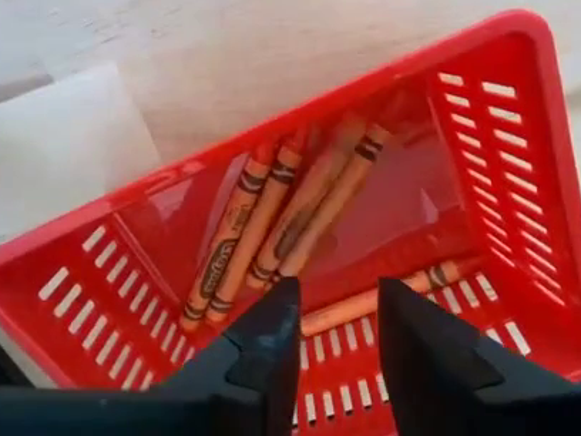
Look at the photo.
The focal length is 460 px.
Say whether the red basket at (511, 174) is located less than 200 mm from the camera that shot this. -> Yep.
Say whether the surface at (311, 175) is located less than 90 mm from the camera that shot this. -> Nope.
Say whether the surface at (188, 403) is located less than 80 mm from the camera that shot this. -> Yep.
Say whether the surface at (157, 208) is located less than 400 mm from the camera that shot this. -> Yep.
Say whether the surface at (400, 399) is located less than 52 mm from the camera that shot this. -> Nope.
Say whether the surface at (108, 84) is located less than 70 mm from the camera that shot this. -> Nope.
